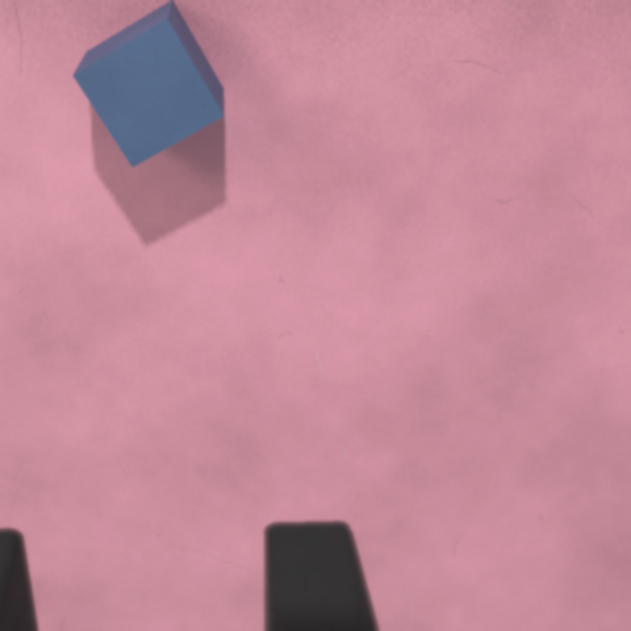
Measured only along the gripper's pointing direction, how far away from the fingertips is the cube? In centimeters, please. Digits only.
Answer: 17
Measured only along the gripper's pointing direction, how far away from the fingertips is the surface at 518,95? In centimeters, please. Digits only.
Answer: 20
Measured only along the gripper's pointing direction, how far away from the fingertips is the surface at 188,99? In centimeters, please. Digits only.
Answer: 17
Measured only along the gripper's pointing direction, how far away from the fingertips is the surface at 284,355? In centimeters, please. Digits only.
Answer: 20
How far vertically does the surface at 188,99 sit from the gripper's forward line, in the gripper's own frame? In centimeters, please. Digits only. Use signs: + is down.
Answer: -1
